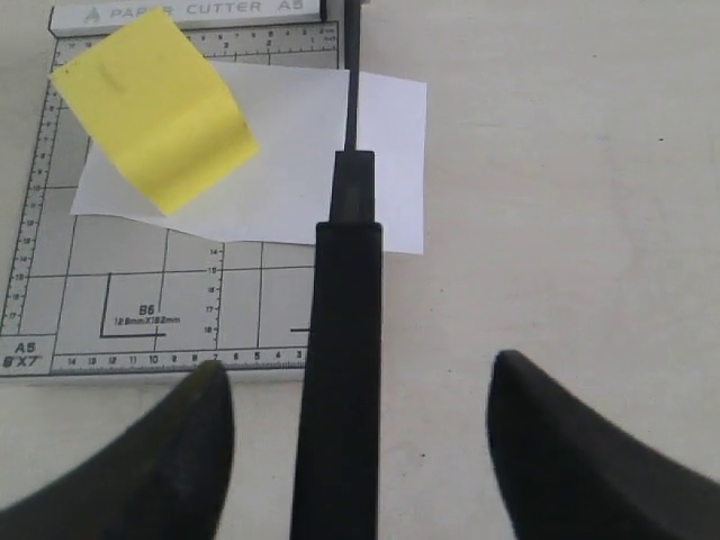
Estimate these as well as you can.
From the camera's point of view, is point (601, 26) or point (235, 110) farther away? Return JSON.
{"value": "point (601, 26)"}
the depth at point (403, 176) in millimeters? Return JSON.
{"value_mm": 323}
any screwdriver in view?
No, no screwdriver.
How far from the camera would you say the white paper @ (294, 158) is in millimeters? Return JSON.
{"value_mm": 294}
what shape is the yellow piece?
It's roughly square, with a slight bend in it.
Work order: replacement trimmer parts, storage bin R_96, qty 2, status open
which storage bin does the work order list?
The work order lists storage bin R_96.
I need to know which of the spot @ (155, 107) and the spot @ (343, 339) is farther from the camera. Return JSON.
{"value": "spot @ (155, 107)"}
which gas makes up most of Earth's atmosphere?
Nitrogen
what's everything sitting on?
It's all on a plain, pale, light-colored flat surface.
